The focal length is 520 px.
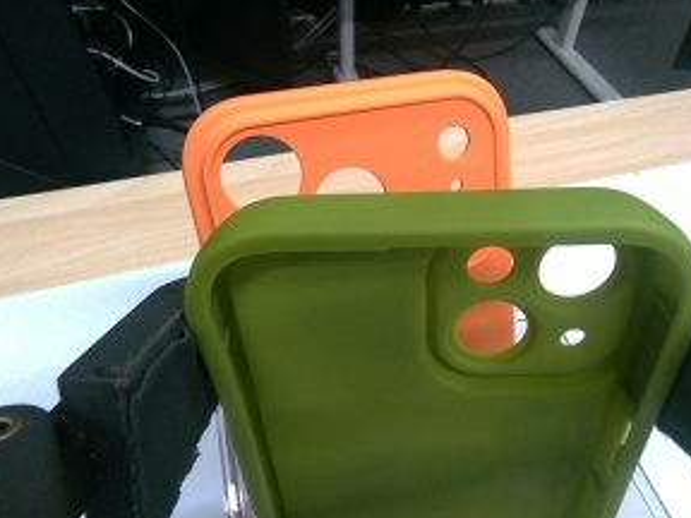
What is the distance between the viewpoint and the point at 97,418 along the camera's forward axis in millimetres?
66

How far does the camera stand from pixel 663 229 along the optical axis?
0.221 ft

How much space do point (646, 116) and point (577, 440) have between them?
36.8 cm

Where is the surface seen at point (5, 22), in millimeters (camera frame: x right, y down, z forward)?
(-612, -428, 993)

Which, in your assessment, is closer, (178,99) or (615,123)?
(615,123)

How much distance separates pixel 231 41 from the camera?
1.411 m

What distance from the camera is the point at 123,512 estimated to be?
0.226 feet

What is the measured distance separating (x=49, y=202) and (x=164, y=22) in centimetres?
127.4

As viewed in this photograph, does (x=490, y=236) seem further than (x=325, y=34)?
No

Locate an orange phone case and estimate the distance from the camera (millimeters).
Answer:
(356,137), 116 millimeters

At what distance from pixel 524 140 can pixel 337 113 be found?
0.937 ft

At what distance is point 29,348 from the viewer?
0.783ft

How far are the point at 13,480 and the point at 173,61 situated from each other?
1.601 m

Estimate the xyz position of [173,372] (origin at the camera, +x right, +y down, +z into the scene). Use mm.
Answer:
(-24, 16, 75)

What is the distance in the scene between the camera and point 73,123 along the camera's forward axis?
3.796 feet

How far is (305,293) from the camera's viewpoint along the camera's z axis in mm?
81

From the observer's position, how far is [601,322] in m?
0.084

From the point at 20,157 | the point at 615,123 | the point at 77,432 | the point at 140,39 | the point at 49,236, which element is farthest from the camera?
the point at 140,39

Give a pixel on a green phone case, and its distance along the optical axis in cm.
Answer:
(440,377), 9.0 cm
